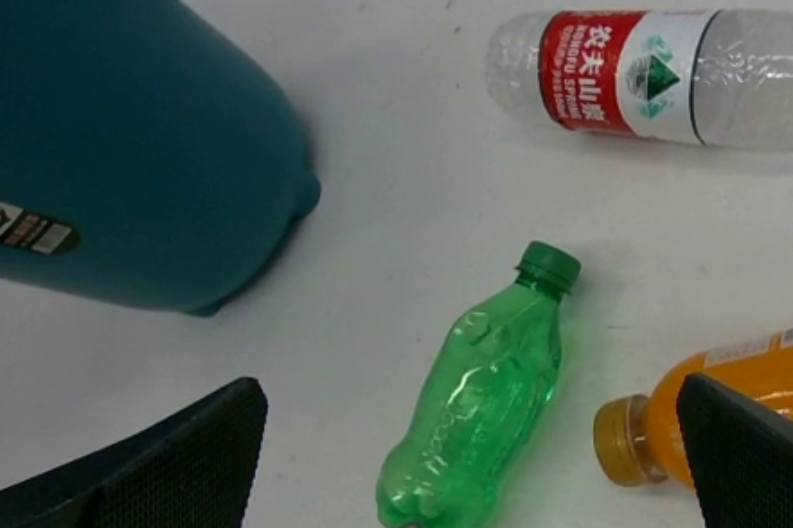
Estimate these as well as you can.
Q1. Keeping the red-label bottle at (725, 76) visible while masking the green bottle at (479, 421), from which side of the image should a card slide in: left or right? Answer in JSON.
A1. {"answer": "left"}

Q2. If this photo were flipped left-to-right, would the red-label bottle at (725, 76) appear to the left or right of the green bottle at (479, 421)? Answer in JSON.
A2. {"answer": "left"}

